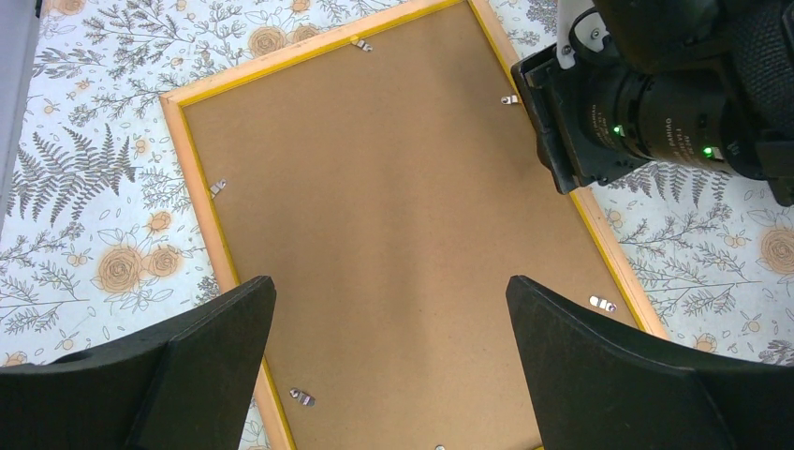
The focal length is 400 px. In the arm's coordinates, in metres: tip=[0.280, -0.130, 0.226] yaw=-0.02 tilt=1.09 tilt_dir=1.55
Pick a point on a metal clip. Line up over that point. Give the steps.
Metal clip: at (219, 185)
Going straight down, the gripper lands at: (396, 302)
Offset right in the image ≈ -0.170 m
Offset up in the image ≈ 0.109 m
Image right, in the arm's axes = (cos(yaw), sin(yaw)) = (cos(-0.02), sin(-0.02)) = (1.000, -0.020)
Image up, in the arm's axes = (-sin(yaw), cos(yaw)) = (0.020, 1.000)
Move = offset right × image right + offset up × image up = -0.170 × (1.000, -0.020) + 0.109 × (0.020, 1.000) = (-0.168, 0.112) m
New position = tip + move = (0.280, -0.130) + (-0.168, 0.112) = (0.112, -0.018) m
Distance to move = √((-0.168)² + 0.112²) = 0.202 m
Already lined up (within 0.02 m)? 0.202 ≥ 0.02, so no
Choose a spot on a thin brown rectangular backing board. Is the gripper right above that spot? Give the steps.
Thin brown rectangular backing board: at (389, 205)
Going straight down, the gripper lands at: (396, 302)
Offset right in the image ≈ -0.007 m
Offset up in the image ≈ 0.089 m
Image right, in the arm's axes = (cos(yaw), sin(yaw)) = (cos(-0.02), sin(-0.02)) = (1.000, -0.020)
Image up, in the arm's axes = (-sin(yaw), cos(yaw)) = (0.020, 1.000)
Move = offset right × image right + offset up × image up = -0.007 × (1.000, -0.020) + 0.089 × (0.020, 1.000) = (-0.005, 0.089) m
New position = tip + move = (0.280, -0.130) + (-0.005, 0.089) = (0.275, -0.041) m
Distance to move = √((-0.005)² + 0.089²) = 0.089 m
Lined up (within 0.02 m)? 0.089 ≥ 0.02, so no
